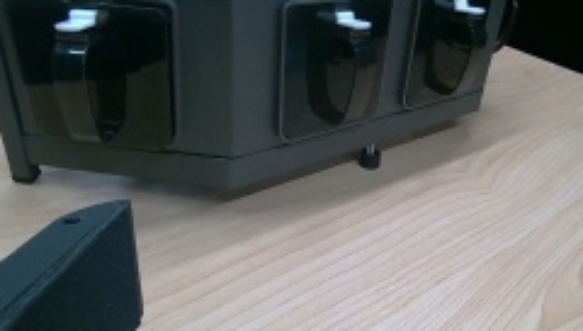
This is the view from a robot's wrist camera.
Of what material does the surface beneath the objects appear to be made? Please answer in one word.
Wood
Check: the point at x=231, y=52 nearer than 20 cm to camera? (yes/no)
no
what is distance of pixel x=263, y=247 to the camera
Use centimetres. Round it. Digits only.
31
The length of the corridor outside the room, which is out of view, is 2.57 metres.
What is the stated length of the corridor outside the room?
The stated length of the corridor is 2.57 metres.
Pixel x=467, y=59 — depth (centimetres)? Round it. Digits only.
38
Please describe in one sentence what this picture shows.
The picture shows the lower part of a dark, angular unit with glossy black handled parts on its faces, standing on a light wood-grain surface, with a dark object in the lower-left corner.
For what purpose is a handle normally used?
A handle is normally used for gripping an object in order to pull, lift or carry it.
